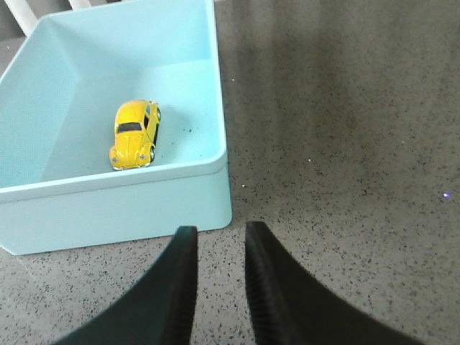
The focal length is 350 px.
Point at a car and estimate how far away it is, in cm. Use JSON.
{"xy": [138, 118], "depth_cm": 40.0}
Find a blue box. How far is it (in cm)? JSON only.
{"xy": [93, 59], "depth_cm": 52.6}
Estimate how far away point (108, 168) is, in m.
0.407
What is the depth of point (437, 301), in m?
0.261
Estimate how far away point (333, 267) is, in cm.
29.1
